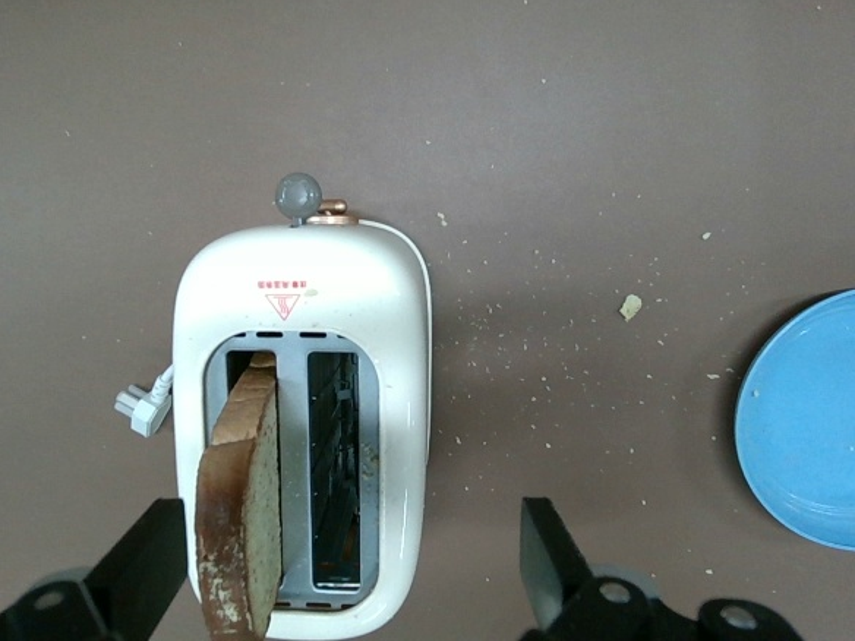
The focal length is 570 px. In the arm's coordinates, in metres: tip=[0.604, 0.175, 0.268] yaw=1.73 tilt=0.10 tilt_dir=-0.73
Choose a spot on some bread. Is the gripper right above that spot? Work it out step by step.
Bread: at (237, 469)
Spot straight below the gripper: (388, 387)
Offset right in the image ≈ -0.056 m
Offset up in the image ≈ -0.015 m
Image right, in the arm's axes = (cos(yaw), sin(yaw)) = (cos(1.73), sin(1.73)) = (-0.159, 0.987)
Image up, in the arm's axes = (-sin(yaw), cos(yaw)) = (-0.987, -0.159)
Move = offset right × image right + offset up × image up = -0.056 × (-0.159, 0.987) + (-0.015) × (-0.987, -0.159) = (0.024, -0.053) m
New position = tip + move = (0.604, 0.175) + (0.024, -0.053) = (0.628, 0.122) m
Distance to move = √(0.024² + (-0.053)²) = 0.058 m
Lined up (within 0.02 m)? 0.058 ≥ 0.02, so no
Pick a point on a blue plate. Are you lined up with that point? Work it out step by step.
Blue plate: at (794, 425)
Spot straight below the gripper: (388, 387)
Offset right in the image ≈ 0.294 m
Offset up in the image ≈ -0.081 m
Image right, in the arm's axes = (cos(yaw), sin(yaw)) = (cos(1.73), sin(1.73)) = (-0.159, 0.987)
Image up, in the arm's axes = (-sin(yaw), cos(yaw)) = (-0.987, -0.159)
Move = offset right × image right + offset up × image up = 0.294 × (-0.159, 0.987) + (-0.081) × (-0.987, -0.159) = (0.033, 0.303) m
New position = tip + move = (0.604, 0.175) + (0.033, 0.303) = (0.637, 0.478) m
Distance to move = √(0.033² + 0.303²) = 0.305 m
Lined up (within 0.02 m)? 0.305 ≥ 0.02, so no
